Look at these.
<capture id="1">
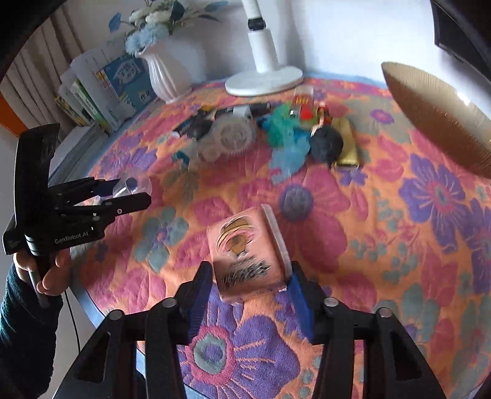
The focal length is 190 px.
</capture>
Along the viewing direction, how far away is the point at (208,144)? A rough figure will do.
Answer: That's 18 cm.
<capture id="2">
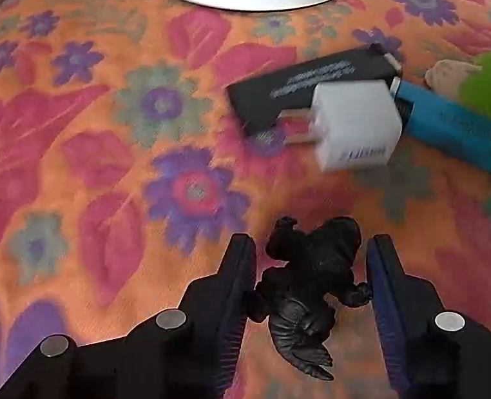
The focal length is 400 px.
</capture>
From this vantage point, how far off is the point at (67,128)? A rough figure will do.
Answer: I'd say 16 cm.
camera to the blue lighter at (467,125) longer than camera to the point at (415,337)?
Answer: yes
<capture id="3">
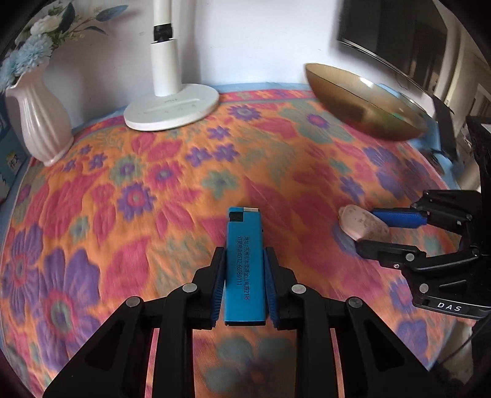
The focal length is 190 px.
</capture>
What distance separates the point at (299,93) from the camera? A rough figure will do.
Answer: It's about 33 cm away.
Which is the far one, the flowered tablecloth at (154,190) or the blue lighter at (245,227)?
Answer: It would be the flowered tablecloth.
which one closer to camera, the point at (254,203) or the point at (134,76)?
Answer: Going with the point at (254,203).
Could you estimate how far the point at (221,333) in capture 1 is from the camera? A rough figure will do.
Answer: Estimated at 11 cm.
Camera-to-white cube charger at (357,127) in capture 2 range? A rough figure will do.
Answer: The white cube charger at (357,127) in capture 2 sits about 13 cm away.
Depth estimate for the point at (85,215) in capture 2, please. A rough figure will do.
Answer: It's 14 cm away.
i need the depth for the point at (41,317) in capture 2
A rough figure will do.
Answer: 13 cm or so.
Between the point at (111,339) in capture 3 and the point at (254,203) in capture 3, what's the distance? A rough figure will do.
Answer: Around 14 cm.
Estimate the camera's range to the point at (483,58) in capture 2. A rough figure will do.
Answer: Close to 15 cm.
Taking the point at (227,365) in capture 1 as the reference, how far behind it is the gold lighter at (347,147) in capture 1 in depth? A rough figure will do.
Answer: Approximately 6 cm.
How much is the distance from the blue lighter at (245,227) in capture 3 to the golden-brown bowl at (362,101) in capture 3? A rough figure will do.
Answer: That's roughly 22 cm.
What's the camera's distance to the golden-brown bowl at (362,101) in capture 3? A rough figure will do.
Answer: I'd say 18 cm.
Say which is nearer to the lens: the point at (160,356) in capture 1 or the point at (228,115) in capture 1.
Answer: The point at (160,356) in capture 1.
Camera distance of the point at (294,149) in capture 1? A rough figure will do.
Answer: Roughly 16 cm.
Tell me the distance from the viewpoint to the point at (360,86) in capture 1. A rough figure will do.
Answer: The depth is 24 cm.
